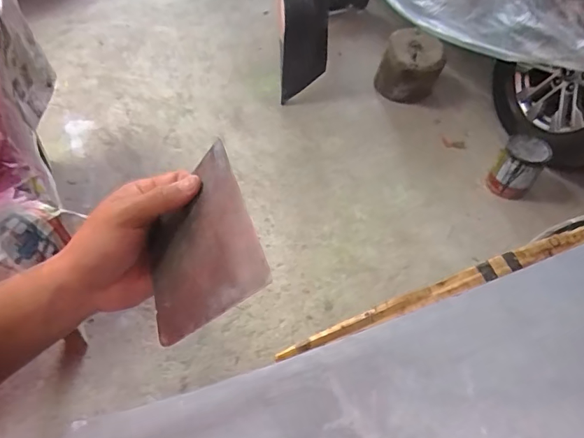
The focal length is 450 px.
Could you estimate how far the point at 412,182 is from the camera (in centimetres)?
178.8

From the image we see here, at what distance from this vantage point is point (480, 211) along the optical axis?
1.738m

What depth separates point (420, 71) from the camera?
6.448 ft

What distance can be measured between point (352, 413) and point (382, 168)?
156.5 cm

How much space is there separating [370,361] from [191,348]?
974 millimetres

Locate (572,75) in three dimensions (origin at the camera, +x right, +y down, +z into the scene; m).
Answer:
(1.098, -0.561, 1.780)

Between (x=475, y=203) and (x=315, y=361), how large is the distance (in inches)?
57.06

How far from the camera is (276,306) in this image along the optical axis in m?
1.499

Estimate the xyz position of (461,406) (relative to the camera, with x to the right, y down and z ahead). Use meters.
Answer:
(0.124, 0.138, 0.329)

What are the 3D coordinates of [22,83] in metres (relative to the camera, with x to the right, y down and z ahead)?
(-0.710, -0.357, 1.160)

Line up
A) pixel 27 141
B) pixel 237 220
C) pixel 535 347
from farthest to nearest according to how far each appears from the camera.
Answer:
1. pixel 27 141
2. pixel 535 347
3. pixel 237 220

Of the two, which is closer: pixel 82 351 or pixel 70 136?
pixel 82 351

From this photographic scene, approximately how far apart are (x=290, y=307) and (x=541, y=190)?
108.8cm

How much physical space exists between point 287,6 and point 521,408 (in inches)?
70.09

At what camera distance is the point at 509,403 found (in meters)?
0.318

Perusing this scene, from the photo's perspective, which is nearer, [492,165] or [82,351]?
[82,351]

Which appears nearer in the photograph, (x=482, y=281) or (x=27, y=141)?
(x=482, y=281)

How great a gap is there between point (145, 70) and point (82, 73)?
292 millimetres

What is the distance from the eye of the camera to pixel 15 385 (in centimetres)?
126.3

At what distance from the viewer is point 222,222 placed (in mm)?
283

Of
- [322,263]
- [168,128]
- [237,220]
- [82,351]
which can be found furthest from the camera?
[168,128]

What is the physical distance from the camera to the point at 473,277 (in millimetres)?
533

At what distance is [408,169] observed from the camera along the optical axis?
1820mm
